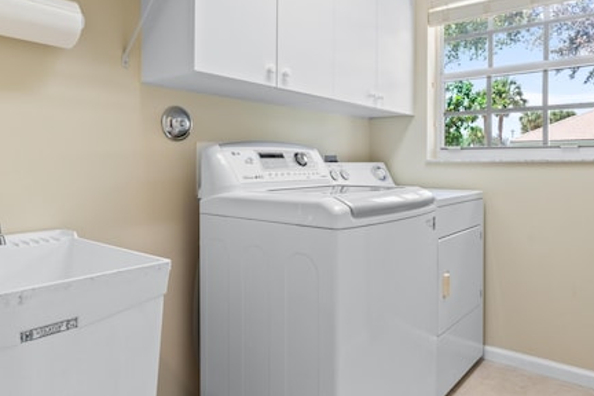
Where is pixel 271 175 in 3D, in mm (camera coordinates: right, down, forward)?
(-109, -101, 1930)

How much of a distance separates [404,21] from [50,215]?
6.96 feet

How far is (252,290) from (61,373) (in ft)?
2.42

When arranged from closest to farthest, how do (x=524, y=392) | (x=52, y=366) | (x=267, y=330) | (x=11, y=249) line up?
(x=52, y=366) → (x=11, y=249) → (x=267, y=330) → (x=524, y=392)

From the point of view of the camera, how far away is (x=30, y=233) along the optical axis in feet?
4.71

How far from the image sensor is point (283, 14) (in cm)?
176

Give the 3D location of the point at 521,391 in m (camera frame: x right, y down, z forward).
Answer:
(1.10, 0.94, 2.24)

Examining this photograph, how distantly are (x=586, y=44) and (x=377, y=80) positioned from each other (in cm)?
108

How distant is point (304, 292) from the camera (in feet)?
4.68

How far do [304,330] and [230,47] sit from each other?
3.26 ft

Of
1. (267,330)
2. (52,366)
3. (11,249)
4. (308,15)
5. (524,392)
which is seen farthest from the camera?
(524,392)

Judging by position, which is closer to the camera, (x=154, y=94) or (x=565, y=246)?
(x=154, y=94)

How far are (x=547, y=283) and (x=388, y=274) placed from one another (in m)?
1.33

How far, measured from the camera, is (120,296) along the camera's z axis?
99 cm

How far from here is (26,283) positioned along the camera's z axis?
1.31 m

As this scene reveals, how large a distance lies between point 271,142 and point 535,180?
142cm

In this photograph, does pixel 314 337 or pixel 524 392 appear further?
pixel 524 392

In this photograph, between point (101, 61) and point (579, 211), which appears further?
point (579, 211)

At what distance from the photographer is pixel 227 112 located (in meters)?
2.02

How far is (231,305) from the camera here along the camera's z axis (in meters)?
1.67

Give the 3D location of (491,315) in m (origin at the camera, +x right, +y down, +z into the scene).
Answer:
(1.10, 0.66, 2.56)

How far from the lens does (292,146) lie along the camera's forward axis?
2.16 meters

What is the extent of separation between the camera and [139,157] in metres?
1.73
